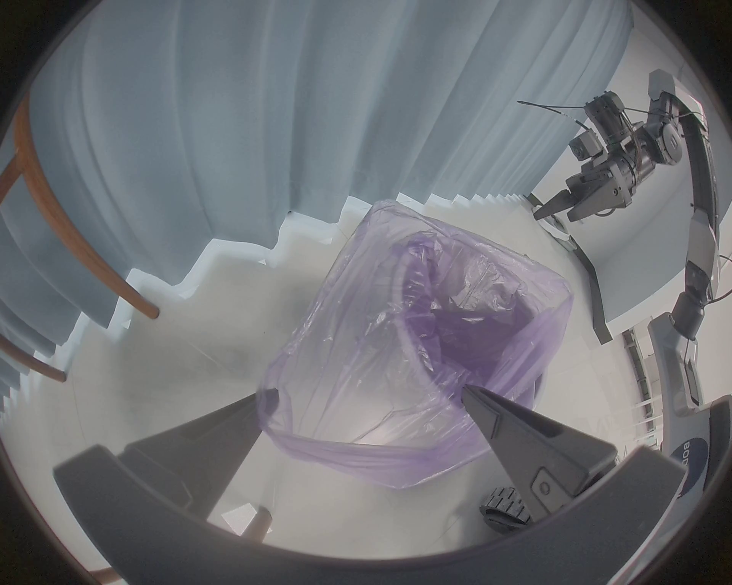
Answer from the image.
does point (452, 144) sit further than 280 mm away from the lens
Yep.
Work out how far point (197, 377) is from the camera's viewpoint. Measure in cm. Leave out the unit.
26.0
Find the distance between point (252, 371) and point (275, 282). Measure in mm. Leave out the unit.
190
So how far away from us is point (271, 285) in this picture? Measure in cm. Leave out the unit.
39.4
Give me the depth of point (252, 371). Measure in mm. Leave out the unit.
301
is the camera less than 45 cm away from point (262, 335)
Yep.
